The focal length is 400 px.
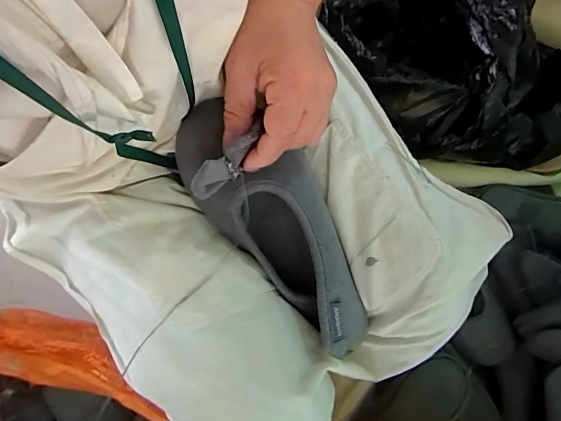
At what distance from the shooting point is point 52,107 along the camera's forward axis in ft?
0.660

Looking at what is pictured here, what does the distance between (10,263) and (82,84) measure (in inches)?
31.36

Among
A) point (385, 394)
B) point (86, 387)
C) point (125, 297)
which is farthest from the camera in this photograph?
point (385, 394)

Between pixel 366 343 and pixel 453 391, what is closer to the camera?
pixel 366 343

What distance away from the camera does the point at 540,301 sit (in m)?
0.680

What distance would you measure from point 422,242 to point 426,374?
441mm

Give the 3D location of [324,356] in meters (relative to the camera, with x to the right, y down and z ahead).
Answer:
(0.036, 0.119, 0.322)

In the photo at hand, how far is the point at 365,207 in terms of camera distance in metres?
0.334

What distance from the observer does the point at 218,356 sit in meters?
0.293

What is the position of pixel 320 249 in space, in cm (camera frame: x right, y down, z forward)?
(3.2, 3.1, 31.2)

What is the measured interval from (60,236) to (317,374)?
243 millimetres

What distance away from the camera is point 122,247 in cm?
32.2

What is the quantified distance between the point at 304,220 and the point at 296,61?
119 millimetres

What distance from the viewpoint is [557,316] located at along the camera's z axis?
639 mm

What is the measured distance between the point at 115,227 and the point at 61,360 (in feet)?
0.781

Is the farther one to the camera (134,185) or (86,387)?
(86,387)

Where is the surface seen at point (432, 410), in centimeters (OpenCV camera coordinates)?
(25.0, 32.7, 64.7)

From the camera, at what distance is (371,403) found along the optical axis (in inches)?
27.94

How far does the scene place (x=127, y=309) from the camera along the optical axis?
316mm

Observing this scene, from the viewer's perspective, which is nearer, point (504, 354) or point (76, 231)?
point (76, 231)

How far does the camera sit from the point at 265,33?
10.28 inches

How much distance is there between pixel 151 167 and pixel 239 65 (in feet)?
0.389

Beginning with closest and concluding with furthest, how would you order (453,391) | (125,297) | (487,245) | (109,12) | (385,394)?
(109,12)
(125,297)
(487,245)
(453,391)
(385,394)
